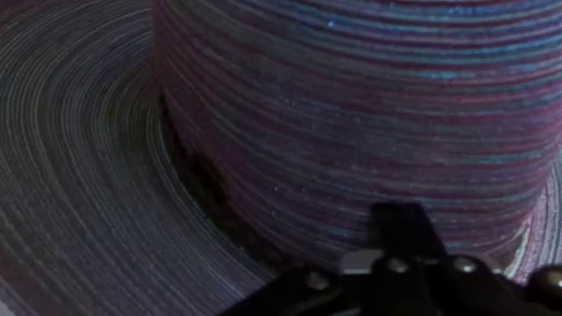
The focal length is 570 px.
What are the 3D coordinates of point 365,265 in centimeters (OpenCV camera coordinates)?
(2.0, 2.5, 13.4)

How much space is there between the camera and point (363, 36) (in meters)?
0.155

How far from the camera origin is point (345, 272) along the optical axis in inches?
5.18

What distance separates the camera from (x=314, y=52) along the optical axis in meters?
0.160

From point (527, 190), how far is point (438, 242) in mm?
47

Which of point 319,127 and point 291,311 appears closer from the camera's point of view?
point 291,311

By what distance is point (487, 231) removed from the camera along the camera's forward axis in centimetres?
17.5

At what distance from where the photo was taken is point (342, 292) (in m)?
0.120

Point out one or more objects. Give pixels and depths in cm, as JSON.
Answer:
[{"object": "striped hat", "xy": [345, 113], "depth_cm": 16.1}]

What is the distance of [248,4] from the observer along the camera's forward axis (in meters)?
0.163

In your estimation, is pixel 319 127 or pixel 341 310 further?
pixel 319 127

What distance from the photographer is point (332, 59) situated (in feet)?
0.518

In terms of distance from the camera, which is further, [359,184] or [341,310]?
[359,184]

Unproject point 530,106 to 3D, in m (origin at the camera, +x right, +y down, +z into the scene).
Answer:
(0.068, -0.014, 0.155)

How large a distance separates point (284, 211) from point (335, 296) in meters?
0.066

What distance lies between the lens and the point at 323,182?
6.73 inches

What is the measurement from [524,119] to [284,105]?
67 millimetres

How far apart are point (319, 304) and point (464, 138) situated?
70 millimetres
